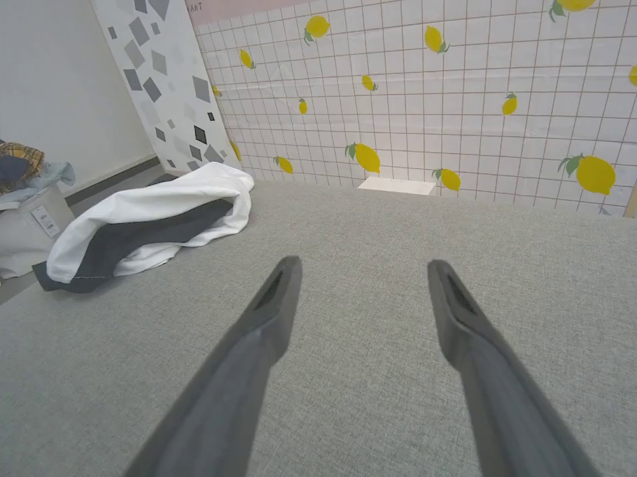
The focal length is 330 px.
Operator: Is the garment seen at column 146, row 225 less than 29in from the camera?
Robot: yep
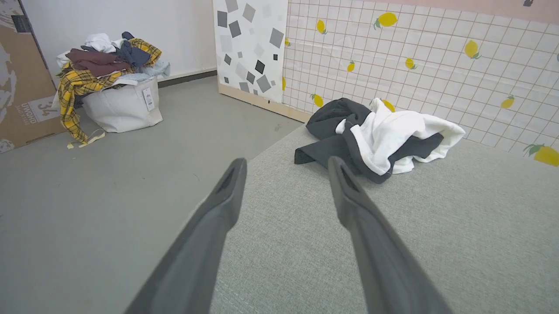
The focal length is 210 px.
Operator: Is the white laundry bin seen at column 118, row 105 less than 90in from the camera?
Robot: yep
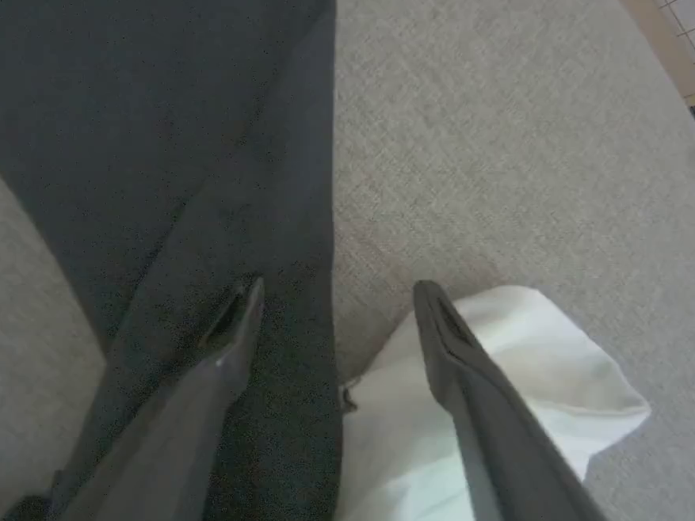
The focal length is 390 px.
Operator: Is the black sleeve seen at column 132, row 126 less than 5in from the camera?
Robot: yep
